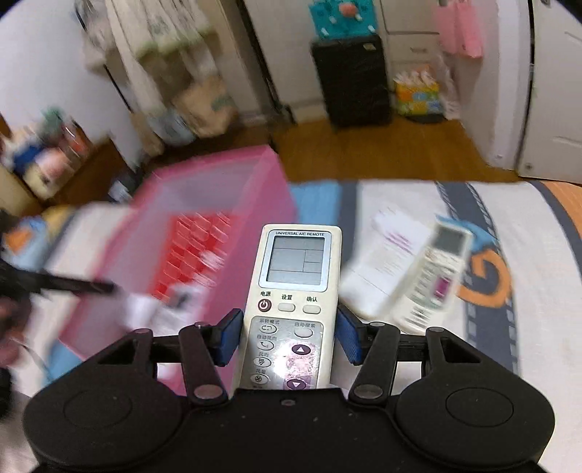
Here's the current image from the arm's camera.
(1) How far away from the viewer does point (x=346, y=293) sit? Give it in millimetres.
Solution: Maybe 259mm.
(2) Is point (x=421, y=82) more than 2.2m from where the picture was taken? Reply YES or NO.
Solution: NO
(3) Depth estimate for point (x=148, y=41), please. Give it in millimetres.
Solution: Approximately 817mm.
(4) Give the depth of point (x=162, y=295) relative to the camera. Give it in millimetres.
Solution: 351mm or so.
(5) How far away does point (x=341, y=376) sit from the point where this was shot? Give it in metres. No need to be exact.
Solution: 0.22m, roughly.
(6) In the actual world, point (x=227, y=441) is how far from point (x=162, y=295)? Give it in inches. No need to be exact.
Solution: About 14in apart.
